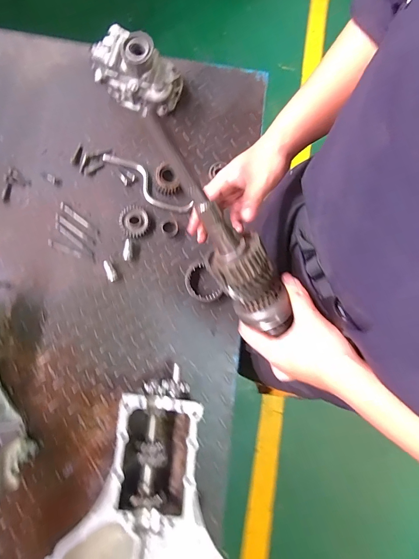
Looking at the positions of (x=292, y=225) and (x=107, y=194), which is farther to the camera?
(x=107, y=194)

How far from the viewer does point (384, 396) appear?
1.246ft

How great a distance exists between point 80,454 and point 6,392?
18.6 cm

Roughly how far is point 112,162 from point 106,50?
0.791ft

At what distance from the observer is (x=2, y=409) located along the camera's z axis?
2.010 feet

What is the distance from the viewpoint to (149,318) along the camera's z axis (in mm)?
687

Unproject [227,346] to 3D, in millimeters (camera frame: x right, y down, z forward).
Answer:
(31, 132, 732)

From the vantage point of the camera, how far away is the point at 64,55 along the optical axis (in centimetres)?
69.6

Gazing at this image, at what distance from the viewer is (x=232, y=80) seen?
0.756 metres

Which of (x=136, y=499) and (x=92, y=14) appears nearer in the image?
(x=136, y=499)

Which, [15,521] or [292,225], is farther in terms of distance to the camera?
[15,521]

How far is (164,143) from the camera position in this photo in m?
0.310

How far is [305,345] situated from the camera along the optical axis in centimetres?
40.4

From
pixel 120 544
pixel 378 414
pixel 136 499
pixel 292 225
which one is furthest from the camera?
pixel 120 544

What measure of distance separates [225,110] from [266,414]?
113.3cm

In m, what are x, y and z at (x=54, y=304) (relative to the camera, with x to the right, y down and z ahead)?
(-0.326, 0.048, 0.663)

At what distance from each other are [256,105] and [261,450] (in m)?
1.245

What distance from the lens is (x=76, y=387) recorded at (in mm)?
664

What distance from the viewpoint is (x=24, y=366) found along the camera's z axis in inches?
25.79

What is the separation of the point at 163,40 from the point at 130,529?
1.894m

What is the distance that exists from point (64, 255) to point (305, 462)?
1731 mm

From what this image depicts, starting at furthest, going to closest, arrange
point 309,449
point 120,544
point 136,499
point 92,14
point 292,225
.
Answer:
point 309,449 → point 92,14 → point 120,544 → point 136,499 → point 292,225

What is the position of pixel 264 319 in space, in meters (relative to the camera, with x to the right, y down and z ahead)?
(0.060, 0.042, 0.404)
